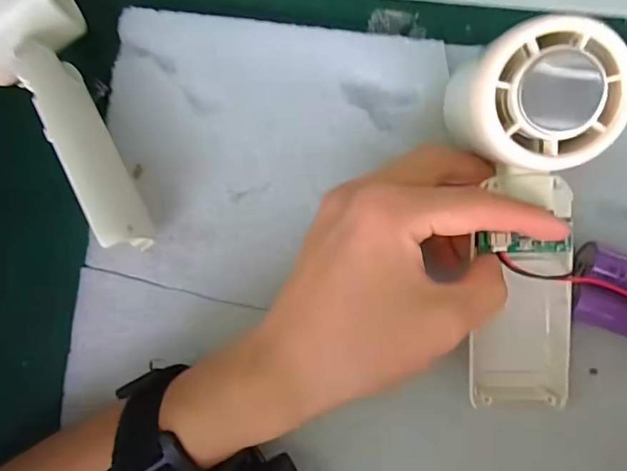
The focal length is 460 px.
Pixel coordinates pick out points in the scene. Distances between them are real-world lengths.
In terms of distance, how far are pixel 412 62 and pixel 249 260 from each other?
0.129m

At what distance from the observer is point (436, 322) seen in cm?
17.2

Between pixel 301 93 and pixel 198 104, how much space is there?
0.054m

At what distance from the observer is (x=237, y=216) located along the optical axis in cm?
23.7

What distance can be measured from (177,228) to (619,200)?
8.64 inches

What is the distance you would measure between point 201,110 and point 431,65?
0.389 ft

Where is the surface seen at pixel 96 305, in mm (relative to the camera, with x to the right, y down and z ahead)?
(-116, 37, 238)

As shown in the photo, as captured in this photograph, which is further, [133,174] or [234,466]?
[133,174]

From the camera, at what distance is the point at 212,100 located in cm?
23.5

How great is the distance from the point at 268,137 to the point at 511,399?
6.79 inches

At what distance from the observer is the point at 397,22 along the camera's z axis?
0.790 ft

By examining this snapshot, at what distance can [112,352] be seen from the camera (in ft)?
0.776

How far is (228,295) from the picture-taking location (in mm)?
235

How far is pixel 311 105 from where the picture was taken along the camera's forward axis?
0.231 metres

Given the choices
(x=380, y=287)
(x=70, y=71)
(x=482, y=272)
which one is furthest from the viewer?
(x=70, y=71)

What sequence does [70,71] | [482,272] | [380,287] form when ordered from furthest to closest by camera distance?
[70,71]
[482,272]
[380,287]

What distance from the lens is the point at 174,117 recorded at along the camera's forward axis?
0.235m

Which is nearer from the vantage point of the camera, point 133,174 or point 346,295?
point 346,295

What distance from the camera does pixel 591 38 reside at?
0.565ft

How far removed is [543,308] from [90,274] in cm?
22.6

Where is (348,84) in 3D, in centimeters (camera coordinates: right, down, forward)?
(1.6, -7.7, 23.2)

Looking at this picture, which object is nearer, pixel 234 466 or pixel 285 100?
pixel 234 466

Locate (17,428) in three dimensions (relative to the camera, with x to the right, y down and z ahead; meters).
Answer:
(-0.222, 0.143, 0.333)
